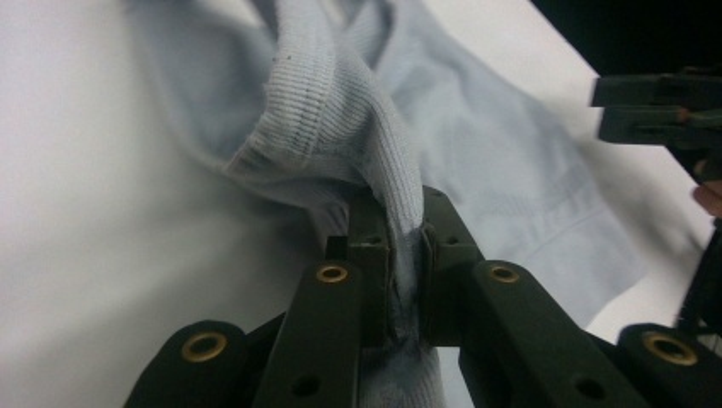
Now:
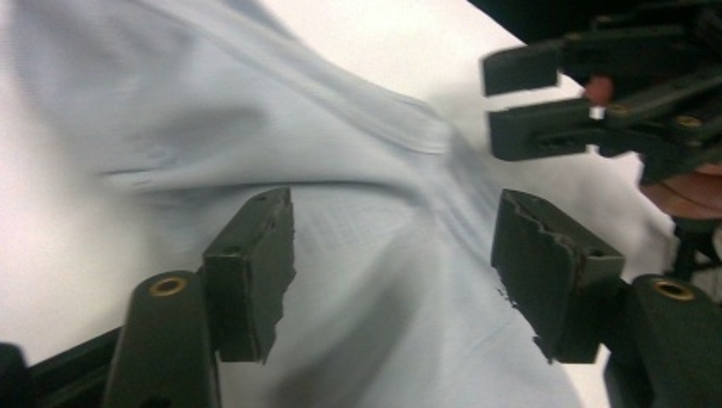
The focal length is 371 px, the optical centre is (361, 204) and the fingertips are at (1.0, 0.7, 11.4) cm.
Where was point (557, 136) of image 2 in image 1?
[652, 128]
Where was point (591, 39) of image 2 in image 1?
[681, 79]
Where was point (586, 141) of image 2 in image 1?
[671, 135]
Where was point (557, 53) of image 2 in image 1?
[653, 84]
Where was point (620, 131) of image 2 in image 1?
[698, 130]
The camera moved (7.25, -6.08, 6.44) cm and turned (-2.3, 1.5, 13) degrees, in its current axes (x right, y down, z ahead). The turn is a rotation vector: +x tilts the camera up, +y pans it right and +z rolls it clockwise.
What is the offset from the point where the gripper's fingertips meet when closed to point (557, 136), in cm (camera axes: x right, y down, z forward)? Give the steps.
Match in image 1: (652, 128)
Lens distortion: small
Corrected for the turn = (652, 128) rotated by (2.3, -1.5, -13) degrees = (614, 52)
Disparity in y = 52 - 136 = -84 px
Pixels from centre = 52 - 204 = -152 px
Depth = (focal length * move down - pixels from centre * move ahead) / disparity = (371 * (-6.08) - (-152) * 6.44) / (-84) = (-2255.68 - (-978.88)) / (-84) = -1276.8 / (-84) = 15.2 cm
Right of the camera = (x - centre x) * depth / focal length = (557 - 361) * 15.2 / 371 = 8.0 cm
Down from the camera = (y - centre y) * depth / focal length = (136 - 204) * 15.2 / 371 = -2.8 cm
Offset = (right, down, depth) - fingertips = (8.0, -2.8, 15.2) - (1.0, 0.7, 11.4) = (7.0, -3.5, 3.8) cm
Would closing now pinch that exact spot? no
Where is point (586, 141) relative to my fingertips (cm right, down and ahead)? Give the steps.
Match in image 1: (671, 135)
Lens distortion: small
Corrected for the turn = (671, 135) rotated by (2.3, -1.5, -13) degrees = (634, 55)
Disparity in y = 55 - 141 = -86 px
Pixels from centre = 55 - 204 = -149 px
Depth = (focal length * move down - pixels from centre * move ahead) / disparity = (371 * (-6.08) - (-149) * 6.44) / (-86) = (-2255.68 - (-959.56)) / (-86) = -1296.12 / (-86) = 15.1 cm
Right of the camera = (x - centre x) * depth / focal length = (586 - 361) * 15.1 / 371 = 9.2 cm
Down from the camera = (y - centre y) * depth / focal length = (141 - 204) * 15.1 / 371 = -2.6 cm
Offset = (right, down, depth) - fingertips = (9.2, -2.6, 15.1) - (1.0, 0.7, 11.4) = (8.2, -3.3, 3.7) cm
Would closing now pinch that exact spot? no
